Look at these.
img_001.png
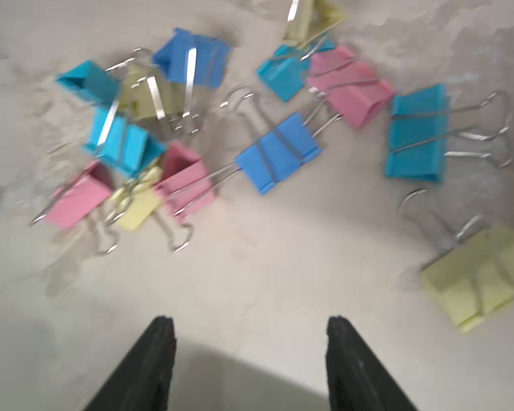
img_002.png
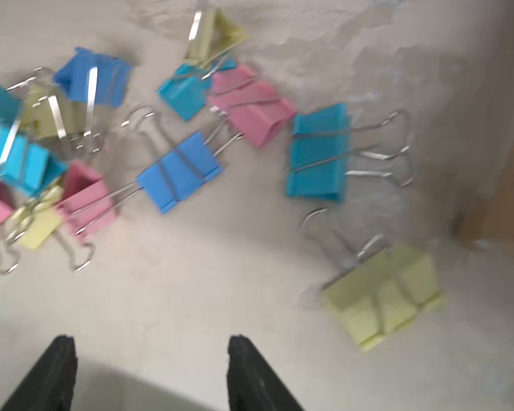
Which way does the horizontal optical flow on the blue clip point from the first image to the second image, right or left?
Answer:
left
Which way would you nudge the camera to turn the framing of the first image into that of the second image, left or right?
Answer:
right
